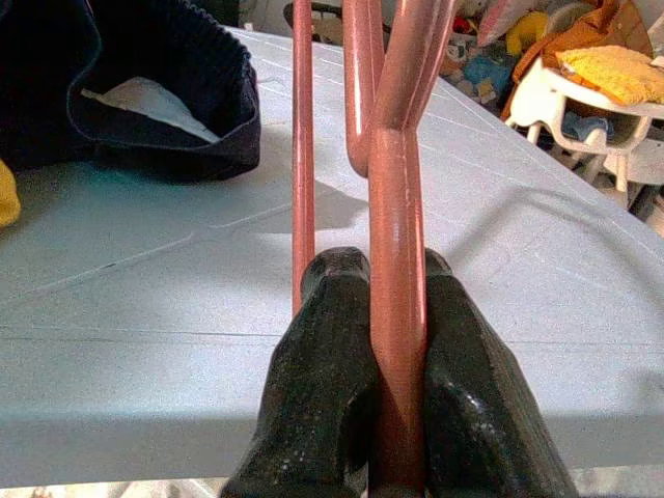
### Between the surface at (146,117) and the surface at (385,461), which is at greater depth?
surface at (146,117)

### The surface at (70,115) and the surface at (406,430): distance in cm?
18.7

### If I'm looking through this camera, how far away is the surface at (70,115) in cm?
17.6

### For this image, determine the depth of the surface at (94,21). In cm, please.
17.9

